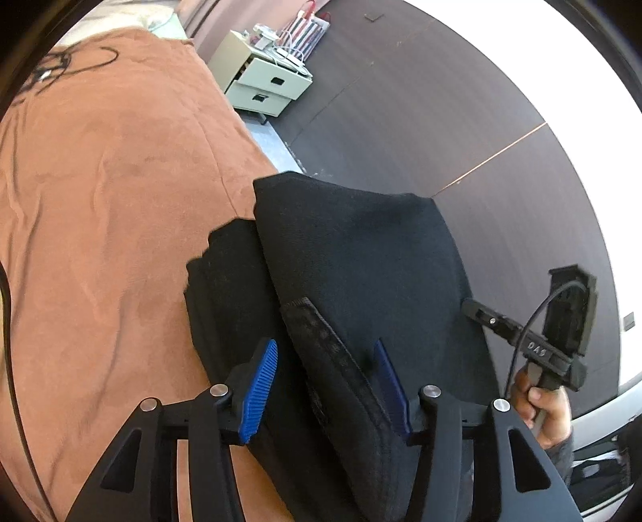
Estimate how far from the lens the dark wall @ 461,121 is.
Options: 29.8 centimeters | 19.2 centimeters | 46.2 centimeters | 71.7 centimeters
71.7 centimeters
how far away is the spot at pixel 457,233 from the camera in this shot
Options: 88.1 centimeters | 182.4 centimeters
88.1 centimeters
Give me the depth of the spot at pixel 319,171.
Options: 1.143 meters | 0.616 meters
1.143 meters
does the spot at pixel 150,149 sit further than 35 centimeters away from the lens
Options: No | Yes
No
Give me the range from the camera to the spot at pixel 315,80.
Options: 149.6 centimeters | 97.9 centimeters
97.9 centimeters
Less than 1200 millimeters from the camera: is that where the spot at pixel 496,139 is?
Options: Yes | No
Yes
